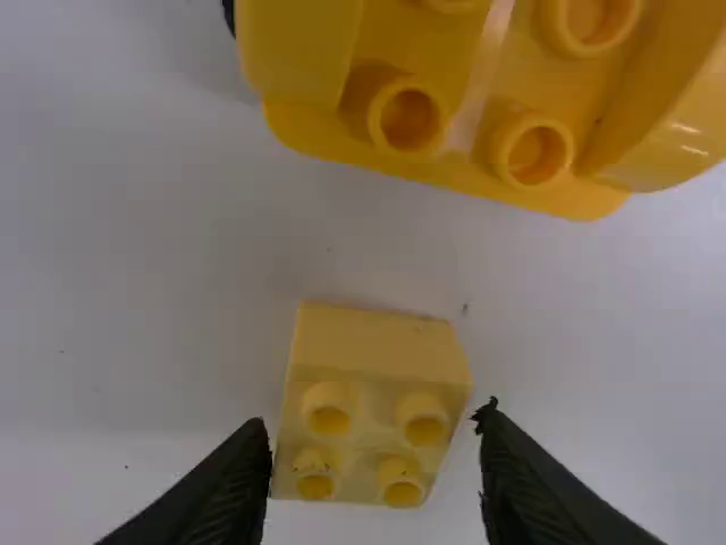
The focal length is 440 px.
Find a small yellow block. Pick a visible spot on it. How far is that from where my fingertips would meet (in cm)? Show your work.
Where the fingertips would meet: pixel (375, 437), depth: about 9.5 cm
Small yellow block: pixel (379, 385), depth: about 7.8 cm
Ahead = object depth - fingertip depth = 7.8 - 9.5 = -1.7 cm
Right of the fingertips: about 0.1 cm
Down from the fingertips: about -1.5 cm
Straight-line distance = sqrt(ahead^2 + right^2 + down^2) = sqrt((-1.7)^2 + 0.1^2 + (-1.5)^2) = 2.3 cm
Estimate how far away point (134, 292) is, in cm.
8.8
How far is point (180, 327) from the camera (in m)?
0.092
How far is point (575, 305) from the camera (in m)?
0.095
